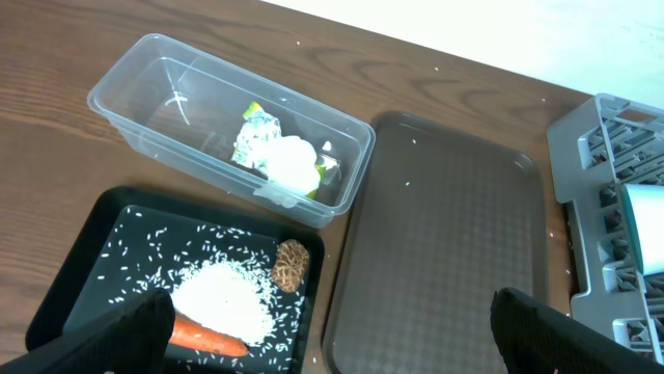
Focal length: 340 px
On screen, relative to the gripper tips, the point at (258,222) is higher.
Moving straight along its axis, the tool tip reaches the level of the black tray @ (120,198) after 291 mm.
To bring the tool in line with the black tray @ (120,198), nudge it left.
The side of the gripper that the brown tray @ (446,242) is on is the right.
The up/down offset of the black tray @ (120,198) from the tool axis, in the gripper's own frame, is 121 mm down.
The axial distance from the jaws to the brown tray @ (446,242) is 335 mm.
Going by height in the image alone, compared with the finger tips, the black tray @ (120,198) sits higher.
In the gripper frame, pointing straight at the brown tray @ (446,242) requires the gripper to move down.
